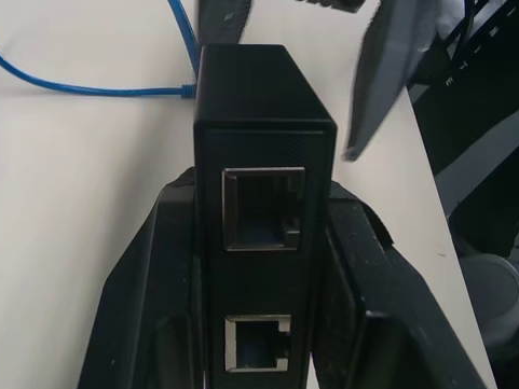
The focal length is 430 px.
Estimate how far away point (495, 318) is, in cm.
37.2
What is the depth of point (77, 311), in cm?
18.6
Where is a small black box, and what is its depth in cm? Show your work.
Pixel: (264, 129)
Edges: (197, 219), (325, 219)
Size in the image = 325 - 197 = 128 px
Physical size ~ 2.0 cm
Depth = focal length * physical size / size in the image = 430 * 2.0 / 128 = 6.7 cm
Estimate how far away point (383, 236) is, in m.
0.069
